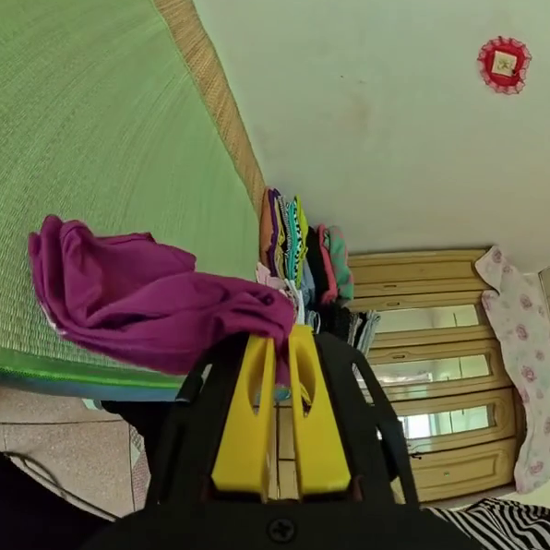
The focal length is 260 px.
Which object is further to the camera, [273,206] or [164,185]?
[273,206]

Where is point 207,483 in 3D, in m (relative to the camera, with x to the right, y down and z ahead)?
(-0.019, 0.053, 0.052)

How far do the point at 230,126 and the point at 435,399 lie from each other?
170.4 centimetres

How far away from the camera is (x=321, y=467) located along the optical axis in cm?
5.5

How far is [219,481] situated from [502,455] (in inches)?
77.76

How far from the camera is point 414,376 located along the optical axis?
135.7 cm

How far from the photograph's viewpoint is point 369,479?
0.05 metres

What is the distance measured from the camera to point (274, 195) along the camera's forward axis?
3.750 ft

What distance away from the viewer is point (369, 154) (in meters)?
1.05

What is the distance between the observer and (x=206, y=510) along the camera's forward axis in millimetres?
40

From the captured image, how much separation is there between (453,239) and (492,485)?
166.2cm

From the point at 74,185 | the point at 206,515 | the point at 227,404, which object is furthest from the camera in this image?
the point at 74,185

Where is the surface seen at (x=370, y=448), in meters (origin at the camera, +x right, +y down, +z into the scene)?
(0.027, 0.048, 0.059)

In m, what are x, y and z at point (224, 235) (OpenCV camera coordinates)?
(-0.128, -0.103, 0.669)

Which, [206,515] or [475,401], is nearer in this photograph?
[206,515]

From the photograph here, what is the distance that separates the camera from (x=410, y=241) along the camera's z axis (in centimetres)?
162.5

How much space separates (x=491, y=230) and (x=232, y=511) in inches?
79.78

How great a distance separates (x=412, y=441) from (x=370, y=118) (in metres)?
1.65

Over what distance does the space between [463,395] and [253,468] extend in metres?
1.78

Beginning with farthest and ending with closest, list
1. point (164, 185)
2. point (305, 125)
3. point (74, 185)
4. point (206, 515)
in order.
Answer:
point (305, 125)
point (164, 185)
point (74, 185)
point (206, 515)

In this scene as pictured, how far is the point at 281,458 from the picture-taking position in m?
1.27

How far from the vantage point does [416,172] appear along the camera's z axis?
1109 millimetres
